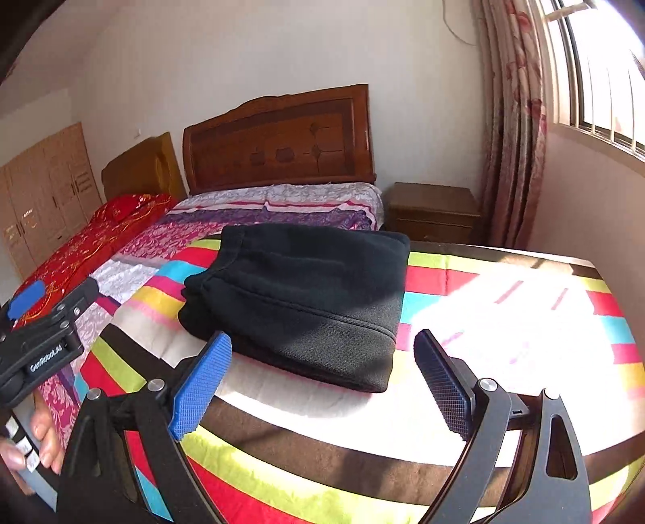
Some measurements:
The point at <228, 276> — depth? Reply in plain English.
I'd say 314 millimetres.
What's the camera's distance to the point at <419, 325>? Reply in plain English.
Roughly 297 millimetres from the viewpoint.
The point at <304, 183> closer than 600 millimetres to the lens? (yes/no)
No
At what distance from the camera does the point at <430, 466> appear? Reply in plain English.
157 millimetres.
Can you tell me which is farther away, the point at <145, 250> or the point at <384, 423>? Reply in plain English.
The point at <145, 250>.
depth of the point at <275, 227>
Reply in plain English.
It's roughly 392 millimetres from the lens.
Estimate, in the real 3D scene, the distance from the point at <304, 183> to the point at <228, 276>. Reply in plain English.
Straight line: 1292 millimetres.
